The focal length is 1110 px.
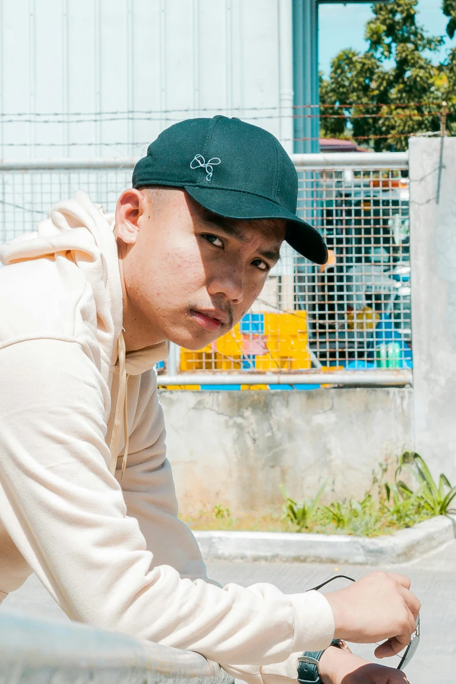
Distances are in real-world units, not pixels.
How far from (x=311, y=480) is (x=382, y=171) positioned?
247 centimetres

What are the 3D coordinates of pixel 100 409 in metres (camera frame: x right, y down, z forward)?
(-0.20, 0.10, 1.70)

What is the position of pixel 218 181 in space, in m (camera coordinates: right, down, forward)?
(-0.02, -0.28, 1.95)

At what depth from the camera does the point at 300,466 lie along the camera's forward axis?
8.41 meters

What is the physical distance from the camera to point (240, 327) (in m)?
8.68

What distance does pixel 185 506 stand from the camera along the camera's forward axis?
8477 mm

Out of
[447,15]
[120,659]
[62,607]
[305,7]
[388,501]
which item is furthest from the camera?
[447,15]

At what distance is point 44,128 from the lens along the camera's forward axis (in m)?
13.3

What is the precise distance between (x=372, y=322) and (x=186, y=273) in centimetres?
675

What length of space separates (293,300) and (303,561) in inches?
87.1

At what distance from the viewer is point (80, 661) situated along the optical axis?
948 mm

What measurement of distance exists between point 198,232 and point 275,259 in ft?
0.65

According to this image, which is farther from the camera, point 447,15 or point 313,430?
point 447,15

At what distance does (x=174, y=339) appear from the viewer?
2098 mm

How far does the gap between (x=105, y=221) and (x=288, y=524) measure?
6.10m

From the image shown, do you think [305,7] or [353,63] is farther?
[353,63]

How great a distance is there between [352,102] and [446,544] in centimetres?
2070

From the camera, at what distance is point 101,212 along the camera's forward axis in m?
2.14

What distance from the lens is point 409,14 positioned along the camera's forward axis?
87.1ft

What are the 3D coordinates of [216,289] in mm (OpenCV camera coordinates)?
(-21, -96, 2044)

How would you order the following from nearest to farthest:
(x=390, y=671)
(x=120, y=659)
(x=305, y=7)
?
(x=120, y=659) < (x=390, y=671) < (x=305, y=7)

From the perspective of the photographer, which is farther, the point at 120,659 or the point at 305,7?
the point at 305,7

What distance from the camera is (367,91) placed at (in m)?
27.3
